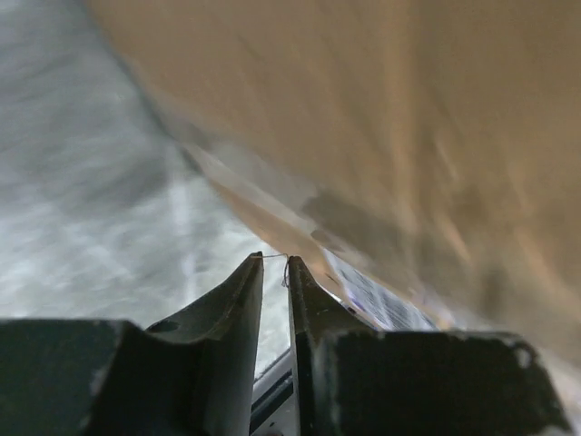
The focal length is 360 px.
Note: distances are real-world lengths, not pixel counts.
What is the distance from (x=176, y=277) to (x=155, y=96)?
10.2cm

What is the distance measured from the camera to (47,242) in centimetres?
15.1

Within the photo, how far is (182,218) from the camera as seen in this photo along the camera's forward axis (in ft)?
0.62

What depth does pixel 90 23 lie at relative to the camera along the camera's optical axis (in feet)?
0.42

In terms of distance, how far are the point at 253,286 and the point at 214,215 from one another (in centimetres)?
10.0

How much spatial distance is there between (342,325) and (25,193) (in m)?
0.14

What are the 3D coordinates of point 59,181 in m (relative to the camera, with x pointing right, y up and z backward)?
(-0.094, 0.016, -0.144)

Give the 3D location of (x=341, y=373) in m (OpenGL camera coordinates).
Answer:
(0.005, -0.013, -0.031)

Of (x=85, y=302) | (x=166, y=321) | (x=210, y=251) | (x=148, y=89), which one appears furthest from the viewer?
(x=210, y=251)

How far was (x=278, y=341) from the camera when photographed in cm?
30.5

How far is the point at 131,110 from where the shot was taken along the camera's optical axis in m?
0.15

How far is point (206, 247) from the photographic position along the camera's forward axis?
0.21 m

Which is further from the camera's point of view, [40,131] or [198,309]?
[40,131]

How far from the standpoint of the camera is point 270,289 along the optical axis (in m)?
0.27

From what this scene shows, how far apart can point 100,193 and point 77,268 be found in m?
0.04

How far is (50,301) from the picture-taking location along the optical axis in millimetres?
163

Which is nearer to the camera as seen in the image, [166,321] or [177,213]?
[166,321]

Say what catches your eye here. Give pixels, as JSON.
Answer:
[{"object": "box", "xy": [408, 136]}]
